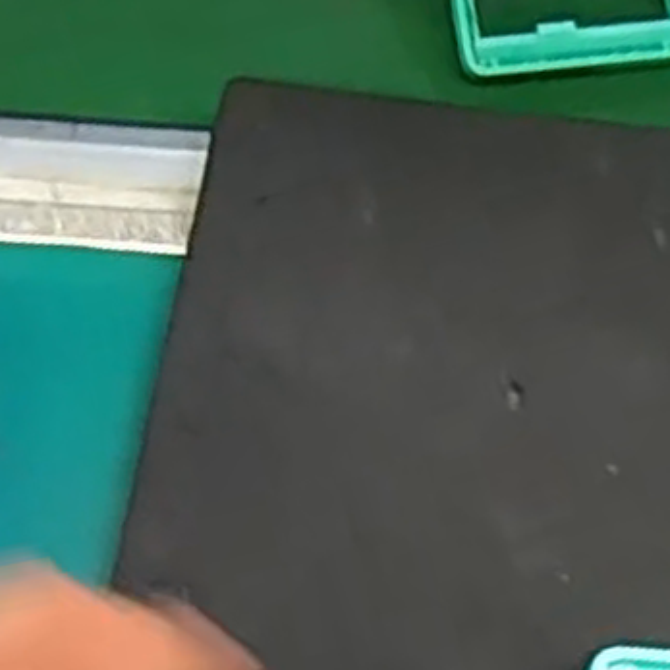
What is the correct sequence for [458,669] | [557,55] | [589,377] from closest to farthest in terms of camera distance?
[458,669] < [589,377] < [557,55]

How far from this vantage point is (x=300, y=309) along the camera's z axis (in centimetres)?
37.6

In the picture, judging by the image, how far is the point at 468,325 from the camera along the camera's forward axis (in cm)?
37.7

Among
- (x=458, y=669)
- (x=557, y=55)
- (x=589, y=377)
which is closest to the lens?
(x=458, y=669)

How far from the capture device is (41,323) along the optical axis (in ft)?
1.316

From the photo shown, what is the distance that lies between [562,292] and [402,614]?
0.098 m

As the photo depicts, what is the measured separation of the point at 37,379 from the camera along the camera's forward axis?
0.399 m

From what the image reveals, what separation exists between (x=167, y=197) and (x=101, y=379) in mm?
60

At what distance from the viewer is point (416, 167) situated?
0.392m

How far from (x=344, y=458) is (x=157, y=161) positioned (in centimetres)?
12.6

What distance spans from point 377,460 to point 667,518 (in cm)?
7.4

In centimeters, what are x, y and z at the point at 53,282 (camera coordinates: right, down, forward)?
(-8.3, -1.5, 40.4)

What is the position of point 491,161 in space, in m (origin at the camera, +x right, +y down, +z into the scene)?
(0.044, -0.049, 0.394)

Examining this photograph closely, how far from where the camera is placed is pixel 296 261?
0.381m

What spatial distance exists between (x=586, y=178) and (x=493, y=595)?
121 millimetres

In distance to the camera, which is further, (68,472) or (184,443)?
(68,472)

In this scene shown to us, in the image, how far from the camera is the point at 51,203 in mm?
421

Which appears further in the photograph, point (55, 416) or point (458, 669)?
point (55, 416)

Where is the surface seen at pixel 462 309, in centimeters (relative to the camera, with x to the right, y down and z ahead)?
(3.5, -0.7, 37.9)

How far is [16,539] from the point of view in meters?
0.390

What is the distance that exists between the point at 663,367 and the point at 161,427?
0.133 metres

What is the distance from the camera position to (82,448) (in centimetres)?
40.2

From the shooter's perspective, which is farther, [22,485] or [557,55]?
[557,55]
